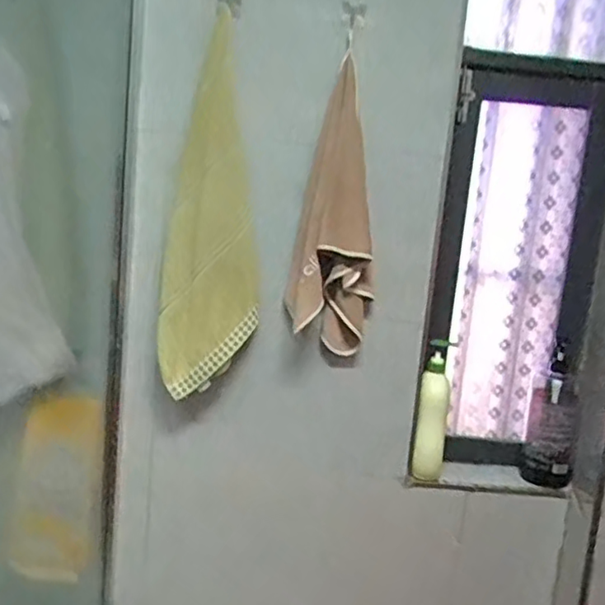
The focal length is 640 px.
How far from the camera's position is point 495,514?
124.8 centimetres

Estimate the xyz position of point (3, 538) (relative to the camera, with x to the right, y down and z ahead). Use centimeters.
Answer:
(-54.2, 42.9, 116.1)

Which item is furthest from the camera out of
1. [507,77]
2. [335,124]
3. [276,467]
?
[276,467]

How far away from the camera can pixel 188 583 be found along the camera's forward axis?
1301 mm

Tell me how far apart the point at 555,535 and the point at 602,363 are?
344 millimetres

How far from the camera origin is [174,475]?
1233 mm

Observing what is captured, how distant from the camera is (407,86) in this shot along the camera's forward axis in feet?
3.535

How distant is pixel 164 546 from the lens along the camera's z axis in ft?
4.151

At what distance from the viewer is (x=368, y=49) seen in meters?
1.117

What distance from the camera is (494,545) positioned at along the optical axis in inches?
50.11

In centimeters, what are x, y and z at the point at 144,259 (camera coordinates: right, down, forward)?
(-27.3, -7.5, 110.8)

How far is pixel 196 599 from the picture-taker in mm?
1313

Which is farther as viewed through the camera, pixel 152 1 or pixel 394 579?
pixel 394 579

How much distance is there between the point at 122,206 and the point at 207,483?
0.559m

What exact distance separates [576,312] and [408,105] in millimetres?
511

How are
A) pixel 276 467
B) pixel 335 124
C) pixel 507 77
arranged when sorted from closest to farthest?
pixel 335 124 < pixel 507 77 < pixel 276 467

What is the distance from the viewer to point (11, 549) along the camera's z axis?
46.05 inches

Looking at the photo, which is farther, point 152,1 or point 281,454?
point 281,454

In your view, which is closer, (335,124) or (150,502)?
(335,124)

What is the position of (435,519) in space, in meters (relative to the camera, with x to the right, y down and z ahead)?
(0.266, 0.433, 1.276)

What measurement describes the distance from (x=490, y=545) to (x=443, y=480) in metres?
0.182

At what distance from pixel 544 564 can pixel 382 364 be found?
20.73 inches

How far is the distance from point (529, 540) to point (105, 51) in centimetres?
118.2
